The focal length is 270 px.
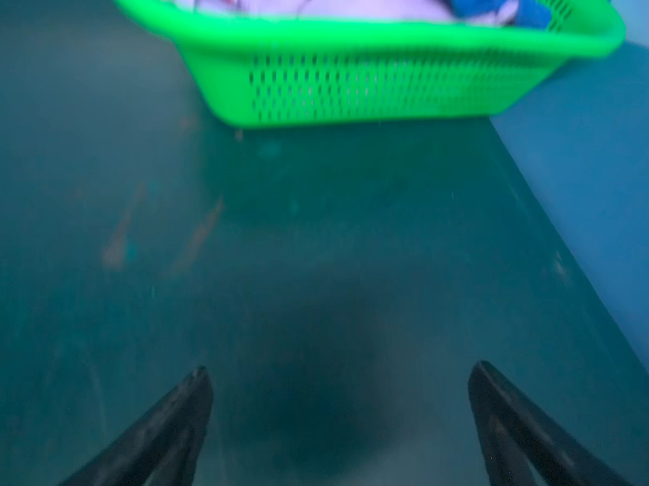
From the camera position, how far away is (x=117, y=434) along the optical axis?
136 mm

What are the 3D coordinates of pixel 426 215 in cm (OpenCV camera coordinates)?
(8.3, -2.2, 21.7)

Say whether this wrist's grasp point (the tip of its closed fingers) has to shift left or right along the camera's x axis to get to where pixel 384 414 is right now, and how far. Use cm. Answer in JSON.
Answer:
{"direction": "right", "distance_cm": 3.2}

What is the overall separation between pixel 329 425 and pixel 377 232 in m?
0.12

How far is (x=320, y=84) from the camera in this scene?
0.18 m

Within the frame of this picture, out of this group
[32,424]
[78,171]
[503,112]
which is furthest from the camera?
[503,112]

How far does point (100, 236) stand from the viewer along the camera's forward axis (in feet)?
0.56

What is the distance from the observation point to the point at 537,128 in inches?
9.60

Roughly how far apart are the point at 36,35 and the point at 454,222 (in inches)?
15.09

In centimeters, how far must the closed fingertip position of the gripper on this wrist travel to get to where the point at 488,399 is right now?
5.0

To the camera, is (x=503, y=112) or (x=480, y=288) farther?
(x=503, y=112)

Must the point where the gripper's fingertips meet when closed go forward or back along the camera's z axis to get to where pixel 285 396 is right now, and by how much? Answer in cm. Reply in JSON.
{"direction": "forward", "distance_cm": 5.6}

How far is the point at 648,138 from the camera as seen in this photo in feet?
0.60

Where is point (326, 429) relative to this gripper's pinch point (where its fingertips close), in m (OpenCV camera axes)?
(-0.001, 0.046, 0.052)

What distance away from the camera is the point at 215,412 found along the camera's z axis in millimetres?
145

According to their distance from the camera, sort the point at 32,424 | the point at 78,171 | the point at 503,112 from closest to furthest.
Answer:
the point at 32,424 → the point at 78,171 → the point at 503,112

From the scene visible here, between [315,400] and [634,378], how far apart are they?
222mm

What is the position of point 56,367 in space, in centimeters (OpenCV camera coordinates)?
(-13.3, 5.8, 14.3)

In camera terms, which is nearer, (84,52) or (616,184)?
(616,184)

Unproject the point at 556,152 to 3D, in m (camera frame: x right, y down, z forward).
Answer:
(0.207, -0.076, 0.232)

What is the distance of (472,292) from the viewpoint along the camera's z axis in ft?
0.64

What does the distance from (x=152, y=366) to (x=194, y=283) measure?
0.04 meters

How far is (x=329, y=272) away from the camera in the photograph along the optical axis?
18.6 centimetres

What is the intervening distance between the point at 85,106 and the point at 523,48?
0.32 m

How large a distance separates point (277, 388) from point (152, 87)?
24.2 cm

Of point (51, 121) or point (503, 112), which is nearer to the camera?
point (51, 121)

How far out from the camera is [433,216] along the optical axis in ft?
0.71
